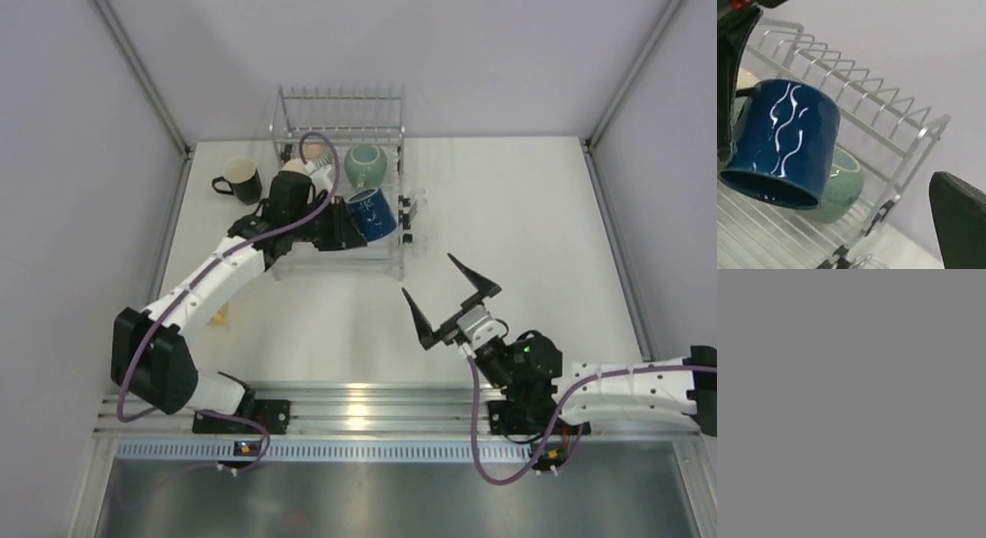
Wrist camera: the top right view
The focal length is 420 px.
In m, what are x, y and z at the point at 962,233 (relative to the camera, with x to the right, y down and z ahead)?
(0.031, 0.028, 0.124)

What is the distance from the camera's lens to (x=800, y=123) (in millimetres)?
314

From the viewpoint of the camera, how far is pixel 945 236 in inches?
5.47

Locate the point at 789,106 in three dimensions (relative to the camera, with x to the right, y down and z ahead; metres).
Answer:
(-0.047, -0.021, 0.314)

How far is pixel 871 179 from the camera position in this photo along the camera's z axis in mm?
758

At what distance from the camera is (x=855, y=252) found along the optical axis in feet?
2.16

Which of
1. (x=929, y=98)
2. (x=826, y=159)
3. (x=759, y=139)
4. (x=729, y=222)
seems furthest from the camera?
(x=929, y=98)

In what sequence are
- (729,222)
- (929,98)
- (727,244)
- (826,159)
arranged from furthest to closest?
(929,98), (729,222), (727,244), (826,159)

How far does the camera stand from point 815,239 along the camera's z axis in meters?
0.64

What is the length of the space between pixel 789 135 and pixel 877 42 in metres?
0.48

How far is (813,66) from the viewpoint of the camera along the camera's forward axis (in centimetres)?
74.5

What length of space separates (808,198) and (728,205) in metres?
0.30

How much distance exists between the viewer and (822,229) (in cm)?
66.7

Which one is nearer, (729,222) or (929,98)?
(729,222)

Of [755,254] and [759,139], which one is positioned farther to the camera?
[755,254]

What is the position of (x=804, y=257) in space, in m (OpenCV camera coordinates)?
(-0.066, 0.170, 0.586)

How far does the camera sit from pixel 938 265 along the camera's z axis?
2.469ft

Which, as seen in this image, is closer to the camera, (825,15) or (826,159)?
(826,159)

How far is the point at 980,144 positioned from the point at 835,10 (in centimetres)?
34.6

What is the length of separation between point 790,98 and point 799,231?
0.36 meters

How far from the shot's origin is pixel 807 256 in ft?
1.94

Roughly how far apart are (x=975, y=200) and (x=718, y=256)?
17.94 inches

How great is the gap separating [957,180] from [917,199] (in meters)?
0.65
